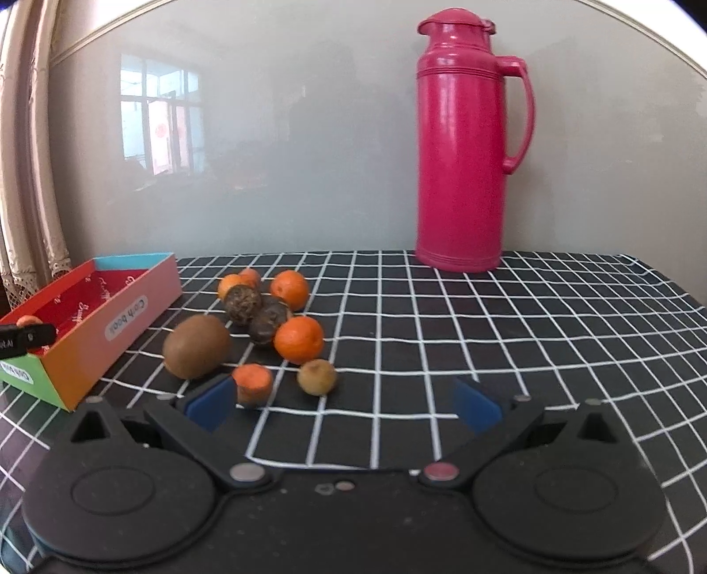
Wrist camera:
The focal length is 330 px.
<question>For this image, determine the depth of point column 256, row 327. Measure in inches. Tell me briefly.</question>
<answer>Seen from the camera, point column 256, row 327 lies at a depth of 11.3 inches.</answer>
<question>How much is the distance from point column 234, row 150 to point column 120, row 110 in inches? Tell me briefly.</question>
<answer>Measured in 3D, the distance from point column 234, row 150 to point column 120, row 110 is 11.6 inches.</answer>
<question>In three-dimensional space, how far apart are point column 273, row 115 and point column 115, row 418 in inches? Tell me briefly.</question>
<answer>Point column 273, row 115 and point column 115, row 418 are 20.9 inches apart.</answer>
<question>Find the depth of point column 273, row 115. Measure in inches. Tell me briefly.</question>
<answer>The z-distance from the camera to point column 273, row 115 is 18.5 inches.</answer>
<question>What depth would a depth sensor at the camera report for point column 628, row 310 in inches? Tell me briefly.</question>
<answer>Point column 628, row 310 sits 12.4 inches from the camera.</answer>
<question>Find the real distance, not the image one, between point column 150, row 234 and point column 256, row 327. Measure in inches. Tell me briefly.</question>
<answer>The distance separating point column 150, row 234 and point column 256, row 327 is roughly 17.8 inches.</answer>
